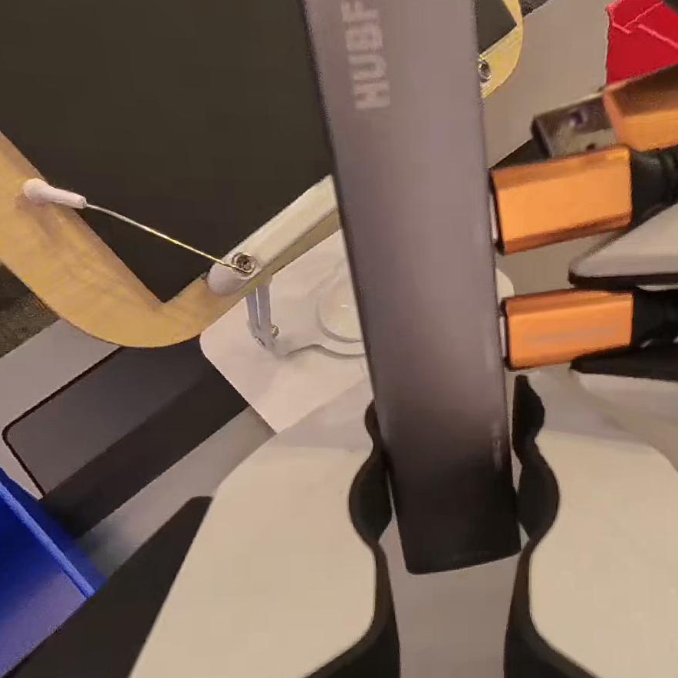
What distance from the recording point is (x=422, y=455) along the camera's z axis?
100mm

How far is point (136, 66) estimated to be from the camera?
1.109 ft

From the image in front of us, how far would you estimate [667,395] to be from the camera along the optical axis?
93mm

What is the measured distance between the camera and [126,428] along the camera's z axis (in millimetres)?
507

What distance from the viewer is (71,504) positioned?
47.7 centimetres

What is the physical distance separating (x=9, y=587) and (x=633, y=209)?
483 millimetres

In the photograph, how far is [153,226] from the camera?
333 mm

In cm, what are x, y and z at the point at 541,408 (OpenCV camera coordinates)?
(3.7, 1.3, 10.7)

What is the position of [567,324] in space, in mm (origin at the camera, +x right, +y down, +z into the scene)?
(37, -2, 95)

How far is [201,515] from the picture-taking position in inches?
3.59

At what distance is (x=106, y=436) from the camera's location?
1.656 feet

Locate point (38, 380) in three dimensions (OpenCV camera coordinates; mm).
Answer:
(-231, 43, 551)

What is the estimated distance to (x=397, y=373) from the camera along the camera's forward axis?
3.77 inches
